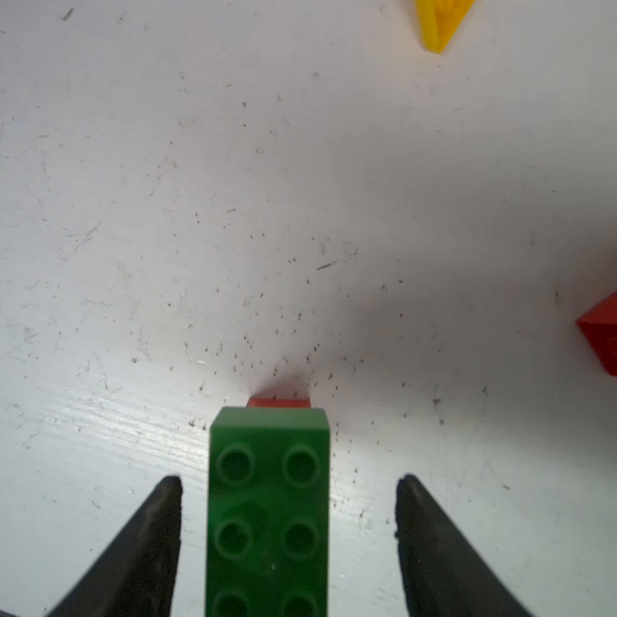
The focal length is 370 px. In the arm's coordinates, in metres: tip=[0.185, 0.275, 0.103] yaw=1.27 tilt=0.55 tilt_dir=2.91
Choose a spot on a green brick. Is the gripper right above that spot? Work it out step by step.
Green brick: at (268, 445)
Going straight down, the gripper lands at: (292, 495)
Offset right in the picture ≈ -0.005 m
Offset up in the picture ≈ 0.014 m
Picture right, in the arm's axes = (cos(yaw), sin(yaw)) = (cos(1.27), sin(1.27)) = (0.296, 0.955)
Picture up, in the arm's axes = (-sin(yaw), cos(yaw)) = (-0.955, 0.296)
Move = offset right * picture right + offset up * picture up = -0.005 * (0.296, 0.955) + 0.014 * (-0.955, 0.296) = (-0.015, -0.001) m
New position = tip + move = (0.185, 0.275) + (-0.015, -0.001) = (0.170, 0.274) m
Length of the move = sqrt((-0.015)^2 + (-0.001)^2) = 0.015 m
Lined up (within 0.02 m)? 0.015 < 0.02, so yes
